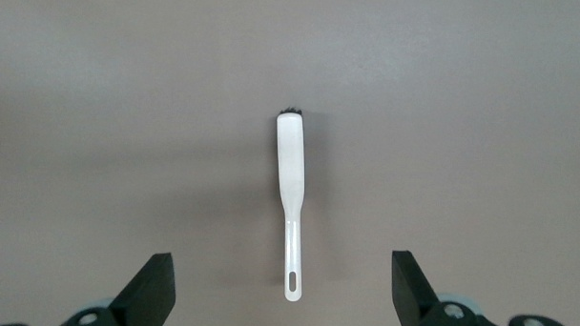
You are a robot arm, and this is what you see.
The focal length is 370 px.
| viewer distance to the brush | 55.7 centimetres |
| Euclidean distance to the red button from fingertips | not in the image |
